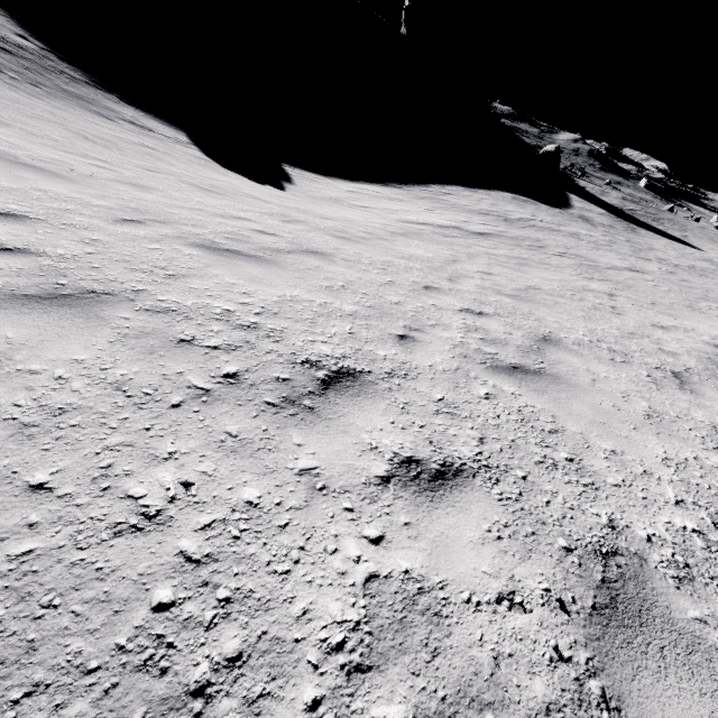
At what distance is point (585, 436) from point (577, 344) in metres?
2.93

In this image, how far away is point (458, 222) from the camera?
1962 cm

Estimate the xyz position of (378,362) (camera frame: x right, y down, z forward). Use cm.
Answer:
(19, 4, 340)

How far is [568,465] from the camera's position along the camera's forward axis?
284 centimetres

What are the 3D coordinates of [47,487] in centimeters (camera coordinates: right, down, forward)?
(-135, 56, 156)

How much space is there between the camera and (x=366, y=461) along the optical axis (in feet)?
7.48

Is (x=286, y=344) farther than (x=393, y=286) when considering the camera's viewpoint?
No

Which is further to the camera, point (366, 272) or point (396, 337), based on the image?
point (366, 272)

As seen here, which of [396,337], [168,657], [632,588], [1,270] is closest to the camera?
[168,657]

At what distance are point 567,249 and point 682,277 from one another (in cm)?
619

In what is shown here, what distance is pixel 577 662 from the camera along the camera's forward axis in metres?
1.59

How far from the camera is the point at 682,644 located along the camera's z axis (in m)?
1.80

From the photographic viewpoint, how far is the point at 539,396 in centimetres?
373

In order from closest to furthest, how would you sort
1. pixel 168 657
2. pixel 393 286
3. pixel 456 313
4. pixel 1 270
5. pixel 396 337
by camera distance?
pixel 168 657, pixel 1 270, pixel 396 337, pixel 456 313, pixel 393 286

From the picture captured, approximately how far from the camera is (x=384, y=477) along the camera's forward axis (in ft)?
7.24

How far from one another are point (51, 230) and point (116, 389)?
2.99 metres

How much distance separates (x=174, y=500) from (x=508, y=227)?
78.9 ft

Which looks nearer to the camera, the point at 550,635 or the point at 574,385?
the point at 550,635

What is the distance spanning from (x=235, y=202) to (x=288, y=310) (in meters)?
6.74

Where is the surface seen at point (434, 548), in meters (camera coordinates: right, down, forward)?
(0.40, 0.99, 1.88)

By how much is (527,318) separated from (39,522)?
22.2 feet

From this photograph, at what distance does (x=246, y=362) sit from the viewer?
274 centimetres

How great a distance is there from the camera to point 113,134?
1255 centimetres
